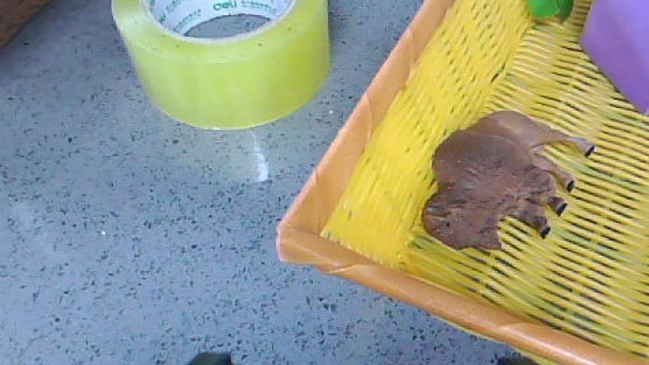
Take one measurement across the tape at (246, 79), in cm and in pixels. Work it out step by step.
Physical size ~ 10.4 cm
Edge pixels: (118, 27), (327, 27)
Size in the image = 327 - 118 = 209 px
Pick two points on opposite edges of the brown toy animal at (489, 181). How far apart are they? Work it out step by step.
Physical size ~ 6.1 cm
Edge pixels: (433, 158), (562, 211)
Size in the image = sqrt((562 - 433)**2 + (211 - 158)**2) = 139 px
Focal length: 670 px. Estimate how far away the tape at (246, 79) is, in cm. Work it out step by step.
Depth = focal length * physical size / size in the image = 670 * 10.4 / 209 = 33.3 cm
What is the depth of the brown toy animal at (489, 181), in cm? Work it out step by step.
Depth = focal length * physical size / size in the image = 670 * 6.1 / 139 = 29.4 cm
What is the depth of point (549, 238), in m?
0.30
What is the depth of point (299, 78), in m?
0.35
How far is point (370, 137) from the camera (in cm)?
26.3
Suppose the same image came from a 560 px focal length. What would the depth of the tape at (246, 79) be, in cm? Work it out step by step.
Depth = focal length * physical size / size in the image = 560 * 10.4 / 209 = 27.9 cm
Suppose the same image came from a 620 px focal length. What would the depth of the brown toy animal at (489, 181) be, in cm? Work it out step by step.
Depth = focal length * physical size / size in the image = 620 * 6.1 / 139 = 27.2 cm
